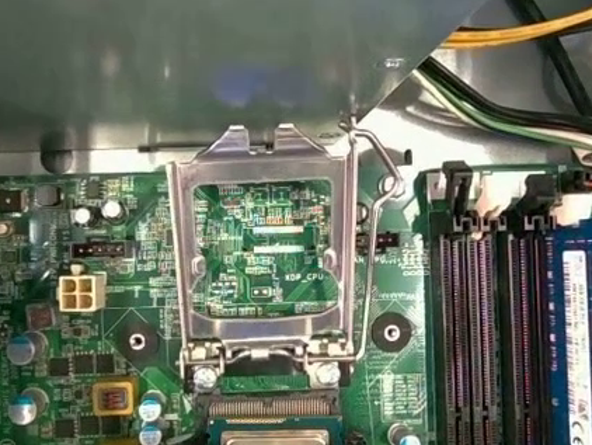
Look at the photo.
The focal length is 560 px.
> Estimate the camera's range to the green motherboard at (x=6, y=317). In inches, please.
6.0 in
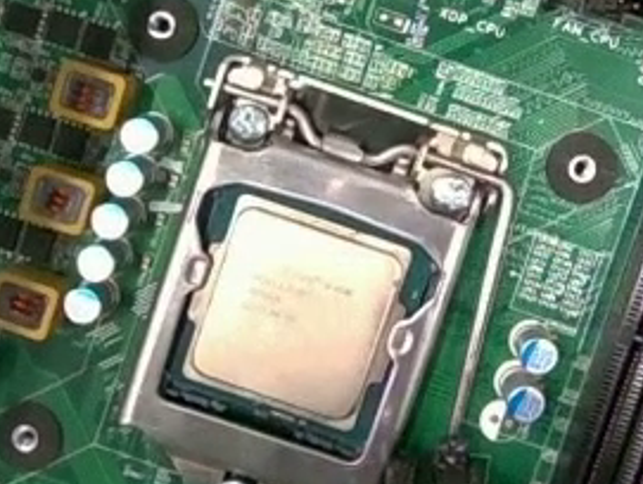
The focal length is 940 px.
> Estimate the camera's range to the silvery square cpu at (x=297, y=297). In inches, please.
6.2 in
